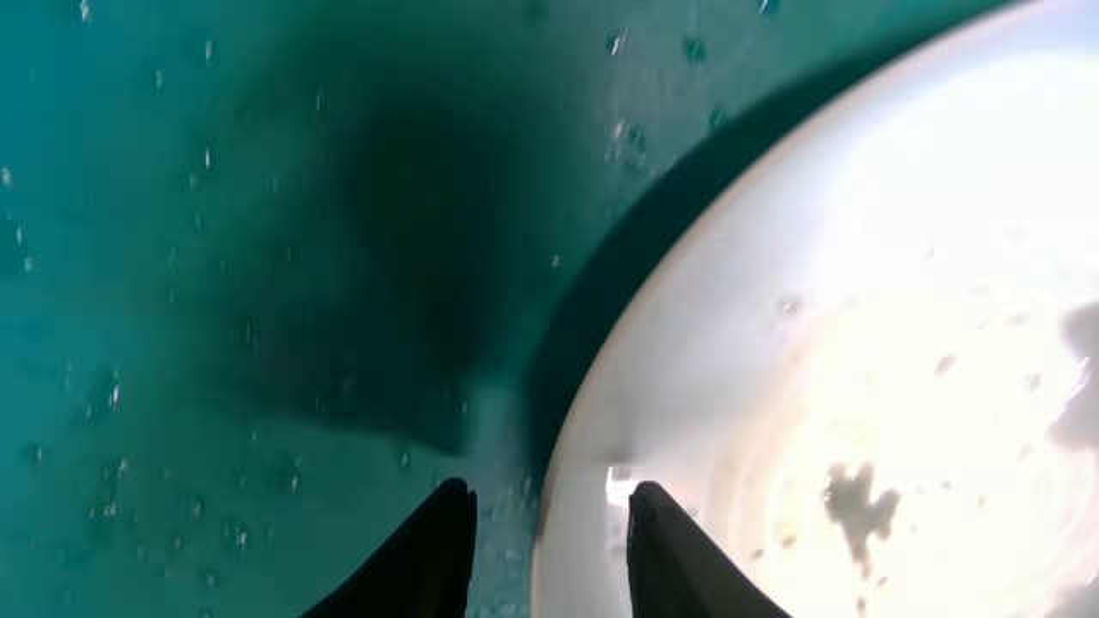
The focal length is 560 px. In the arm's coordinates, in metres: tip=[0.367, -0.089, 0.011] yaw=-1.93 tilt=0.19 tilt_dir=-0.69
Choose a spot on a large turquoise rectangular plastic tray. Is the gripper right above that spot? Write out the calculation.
Large turquoise rectangular plastic tray: pixel (206, 260)
Where the gripper would land: (542, 465)
Offset right in the picture ~ -0.057 m
Offset up in the picture ~ 0.041 m
Picture right, in the arm's axes = (cos(yaw), sin(yaw)) = (cos(-1.93), sin(-1.93)) = (-0.352, -0.936)
Picture up, in the arm's axes = (-sin(yaw), cos(yaw)) = (0.936, -0.352)
Move = offset right * picture right + offset up * picture up = -0.057 * (-0.352, -0.936) + 0.041 * (0.936, -0.352) = (0.058, 0.039) m
Target = tip + move = (0.367, -0.089) + (0.058, 0.039) = (0.425, -0.050) m
Distance to move = sqrt(0.058**2 + 0.039**2) = 0.070 m
Lined up (within 0.02 m)? 0.070 >= 0.02, so no
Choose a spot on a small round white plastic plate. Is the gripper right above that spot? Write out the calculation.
Small round white plastic plate: pixel (859, 344)
Where the gripper would land: (542, 465)
Offset right in the picture ~ 0.056 m
Offset up in the picture ~ 0.026 m
Picture right, in the arm's axes = (cos(yaw), sin(yaw)) = (cos(-1.93), sin(-1.93)) = (-0.352, -0.936)
Picture up, in the arm's axes = (-sin(yaw), cos(yaw)) = (0.936, -0.352)
Move = offset right * picture right + offset up * picture up = 0.056 * (-0.352, -0.936) + 0.026 * (0.936, -0.352) = (0.005, -0.062) m
Target = tip + move = (0.367, -0.089) + (0.005, -0.062) = (0.372, -0.151) m
Distance to move = sqrt(0.005**2 + (-0.062)**2) = 0.062 m
Lined up (within 0.02 m)? 0.062 >= 0.02, so no
